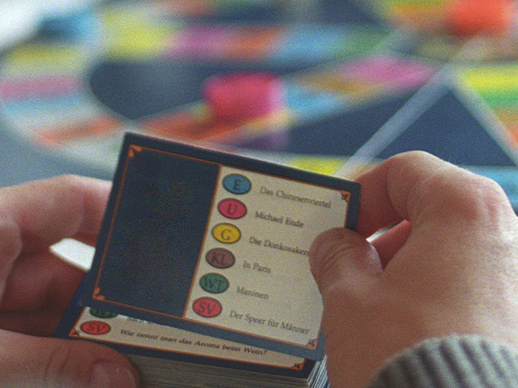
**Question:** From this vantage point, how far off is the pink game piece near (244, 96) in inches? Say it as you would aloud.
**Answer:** Twenty-six inches

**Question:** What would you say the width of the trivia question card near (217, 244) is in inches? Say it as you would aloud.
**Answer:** Three inches

